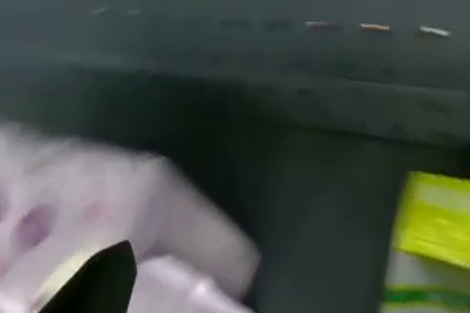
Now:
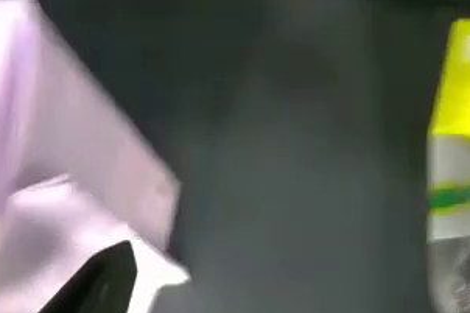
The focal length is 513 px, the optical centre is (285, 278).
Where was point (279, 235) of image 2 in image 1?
[294, 308]
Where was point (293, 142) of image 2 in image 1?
[317, 244]
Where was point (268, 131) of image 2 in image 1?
[302, 235]
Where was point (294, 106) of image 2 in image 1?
[323, 219]
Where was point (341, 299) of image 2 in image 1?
out of view
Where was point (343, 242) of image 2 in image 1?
out of view
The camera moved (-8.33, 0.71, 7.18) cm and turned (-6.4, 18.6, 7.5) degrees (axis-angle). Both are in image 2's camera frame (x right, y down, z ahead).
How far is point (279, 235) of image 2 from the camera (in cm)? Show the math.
Match in image 1: (294, 308)
Lens distortion: small
Corrected for the turn = (294, 308) rotated by (6.4, -18.6, -7.5) degrees = (123, 260)
Parallax in x = 123 − 279 = -156 px
Pixels from centre = 123 − 285 = -162 px
Depth = (focal length × move right − pixels from centre × move ahead) / parallax = (513 × (-8.33) − (-162) × 7.18) / (-156) = (-4273.29 − (-1163.16)) / (-156) = -3110.13 / (-156) = 19.9 cm
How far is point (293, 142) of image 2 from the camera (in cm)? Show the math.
Match in image 1: (317, 244)
Lens distortion: small
Corrected for the turn = (317, 244) rotated by (6.4, -18.6, -7.5) degrees = (138, 190)
Parallax in x = 138 − 293 = -155 px
Pixels from centre = 138 − 285 = -147 px
Depth = (focal length × move right − pixels from centre × move ahead) / parallax = (513 × (-8.33) − (-147) × 7.18) / (-155) = (-4273.29 − (-1055.46)) / (-155) = -3217.83 / (-155) = 20.8 cm
